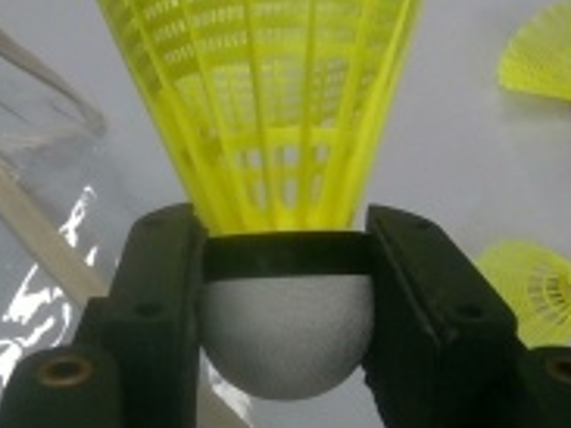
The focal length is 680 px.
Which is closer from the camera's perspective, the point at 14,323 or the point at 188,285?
the point at 188,285

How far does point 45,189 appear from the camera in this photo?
1.137 ft

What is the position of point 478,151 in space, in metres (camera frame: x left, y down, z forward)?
(-0.120, -0.039, 0.439)

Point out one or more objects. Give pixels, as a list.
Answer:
- held shuttlecock [257, 48]

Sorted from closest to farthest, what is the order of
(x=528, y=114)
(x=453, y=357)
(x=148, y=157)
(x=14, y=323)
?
(x=453, y=357)
(x=14, y=323)
(x=148, y=157)
(x=528, y=114)

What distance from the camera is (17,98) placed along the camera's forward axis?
358 mm

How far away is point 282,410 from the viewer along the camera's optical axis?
345 mm

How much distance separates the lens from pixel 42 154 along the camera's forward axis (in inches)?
13.83

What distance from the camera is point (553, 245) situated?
1.411 ft

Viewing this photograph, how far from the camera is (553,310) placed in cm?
37.6

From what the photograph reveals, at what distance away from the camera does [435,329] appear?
0.255 feet

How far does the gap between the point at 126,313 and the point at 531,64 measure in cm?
43.4

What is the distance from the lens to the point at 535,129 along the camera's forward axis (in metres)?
0.458

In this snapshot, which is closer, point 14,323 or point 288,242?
point 288,242

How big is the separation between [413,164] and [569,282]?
0.110 metres

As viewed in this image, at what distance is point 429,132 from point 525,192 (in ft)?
0.231

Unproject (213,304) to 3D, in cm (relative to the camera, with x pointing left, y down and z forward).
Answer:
(1.0, 1.3, 9.3)

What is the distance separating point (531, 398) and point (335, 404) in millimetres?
296
